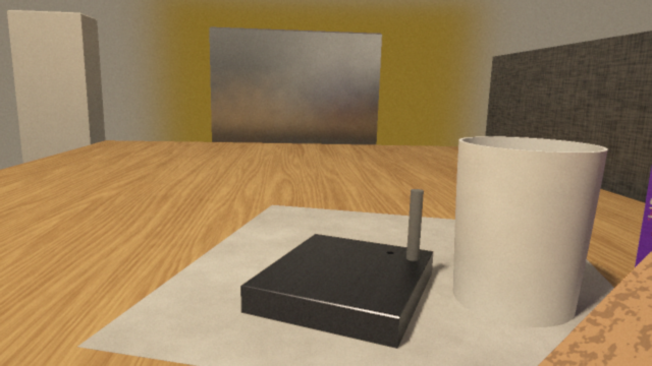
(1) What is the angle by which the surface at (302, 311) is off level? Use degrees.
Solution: 90
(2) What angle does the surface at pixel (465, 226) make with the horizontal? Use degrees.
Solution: 87
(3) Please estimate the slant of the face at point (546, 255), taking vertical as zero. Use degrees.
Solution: 3
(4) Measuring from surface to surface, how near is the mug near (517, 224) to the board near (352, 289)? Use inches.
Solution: 0.7
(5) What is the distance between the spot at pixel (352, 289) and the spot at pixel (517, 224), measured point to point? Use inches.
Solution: 4.3
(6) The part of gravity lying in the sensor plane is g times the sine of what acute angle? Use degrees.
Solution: 79
